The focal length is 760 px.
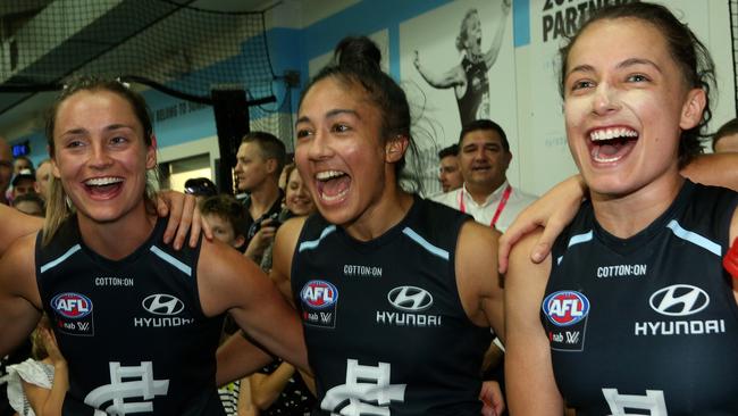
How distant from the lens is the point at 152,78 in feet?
40.1

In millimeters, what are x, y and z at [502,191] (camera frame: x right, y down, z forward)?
(897, -111, 5086)

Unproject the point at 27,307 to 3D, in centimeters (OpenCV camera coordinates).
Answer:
(-115, 34, 256)

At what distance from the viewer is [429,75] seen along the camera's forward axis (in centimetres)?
738

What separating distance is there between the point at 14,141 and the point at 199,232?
1990cm

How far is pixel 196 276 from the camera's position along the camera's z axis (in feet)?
7.76

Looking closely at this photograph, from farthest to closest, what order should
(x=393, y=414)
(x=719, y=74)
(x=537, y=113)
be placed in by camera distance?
(x=537, y=113), (x=719, y=74), (x=393, y=414)

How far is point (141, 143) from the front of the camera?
244 cm

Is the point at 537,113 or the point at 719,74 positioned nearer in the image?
the point at 719,74

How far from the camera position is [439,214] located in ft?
7.49

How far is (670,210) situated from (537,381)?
51 centimetres

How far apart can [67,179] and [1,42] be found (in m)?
14.2

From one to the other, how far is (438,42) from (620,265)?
5.78 metres

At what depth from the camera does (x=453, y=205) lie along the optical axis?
5391 millimetres

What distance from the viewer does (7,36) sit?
50.4ft

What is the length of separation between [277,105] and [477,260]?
7.77 metres

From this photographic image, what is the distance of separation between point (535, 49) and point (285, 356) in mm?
4377

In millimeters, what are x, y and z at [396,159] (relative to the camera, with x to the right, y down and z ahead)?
(88, -152, 2391)

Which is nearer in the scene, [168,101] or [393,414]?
[393,414]

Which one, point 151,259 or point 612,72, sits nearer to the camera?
point 612,72

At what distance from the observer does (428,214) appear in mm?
2307

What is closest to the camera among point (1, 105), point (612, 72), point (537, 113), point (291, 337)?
point (612, 72)

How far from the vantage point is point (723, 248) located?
1.57m
